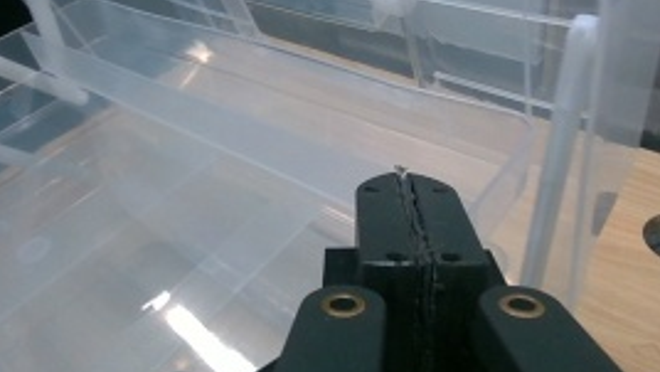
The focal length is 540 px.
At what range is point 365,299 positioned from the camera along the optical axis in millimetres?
75

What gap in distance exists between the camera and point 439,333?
0.275ft

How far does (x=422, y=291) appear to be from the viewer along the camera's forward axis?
0.083 metres

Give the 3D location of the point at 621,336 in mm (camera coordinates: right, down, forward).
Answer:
(175, 90, 311)

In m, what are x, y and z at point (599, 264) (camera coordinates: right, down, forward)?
(0.182, 0.053, 0.351)

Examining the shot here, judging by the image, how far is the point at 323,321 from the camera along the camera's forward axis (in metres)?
0.071

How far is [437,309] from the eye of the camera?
83 millimetres

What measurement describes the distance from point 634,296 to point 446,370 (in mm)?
302

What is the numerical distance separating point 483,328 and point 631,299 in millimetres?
311

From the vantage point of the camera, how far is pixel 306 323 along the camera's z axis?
2.76 inches

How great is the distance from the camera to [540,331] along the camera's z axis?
2.67 inches

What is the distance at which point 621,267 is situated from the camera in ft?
1.135

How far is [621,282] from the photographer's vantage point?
0.338m

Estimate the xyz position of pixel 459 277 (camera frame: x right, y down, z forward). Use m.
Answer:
(0.020, 0.014, 0.082)
